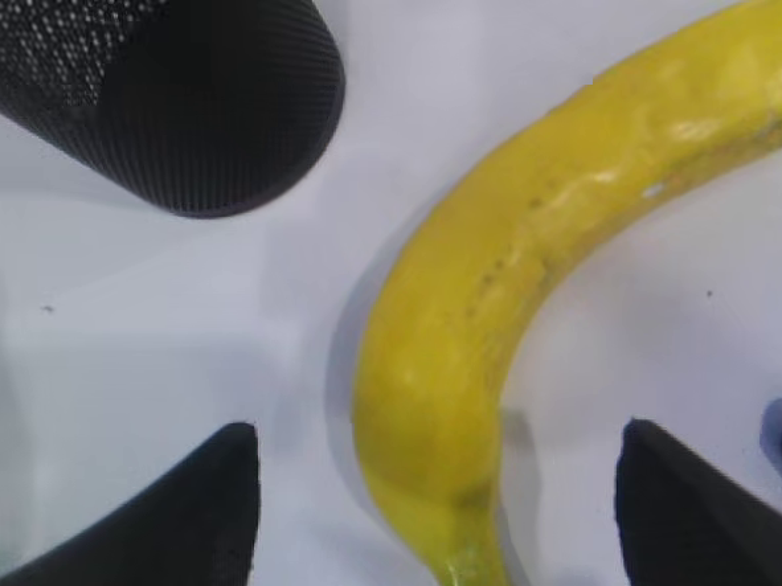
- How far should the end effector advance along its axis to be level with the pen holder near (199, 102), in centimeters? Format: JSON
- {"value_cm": 5.1}
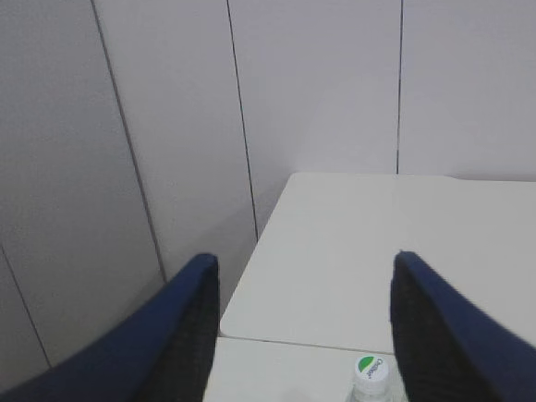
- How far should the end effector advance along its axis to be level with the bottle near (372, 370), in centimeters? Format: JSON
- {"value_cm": 21.9}
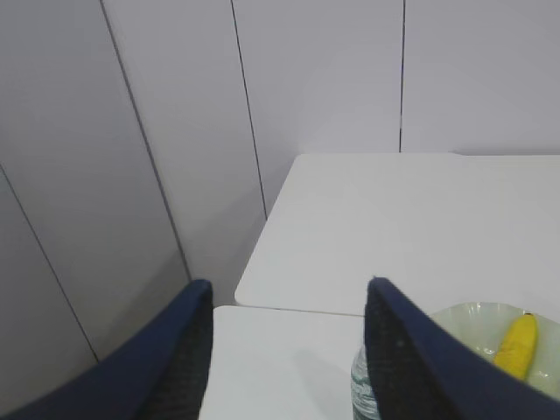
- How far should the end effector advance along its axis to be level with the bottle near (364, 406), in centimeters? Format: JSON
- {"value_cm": 23.6}
